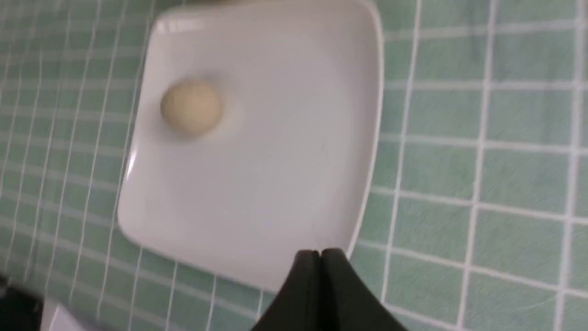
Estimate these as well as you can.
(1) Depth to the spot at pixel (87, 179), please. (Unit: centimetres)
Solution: 50 cm, roughly.
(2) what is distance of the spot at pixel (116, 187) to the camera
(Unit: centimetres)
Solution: 47 cm, roughly.
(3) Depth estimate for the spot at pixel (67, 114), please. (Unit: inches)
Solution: 22 in from the camera.
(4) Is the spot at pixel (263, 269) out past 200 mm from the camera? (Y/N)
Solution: Y
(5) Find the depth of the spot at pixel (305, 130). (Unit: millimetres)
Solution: Roughly 339 mm from the viewpoint.
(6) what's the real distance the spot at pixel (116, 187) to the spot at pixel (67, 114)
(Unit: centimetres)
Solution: Straight line: 16 cm.
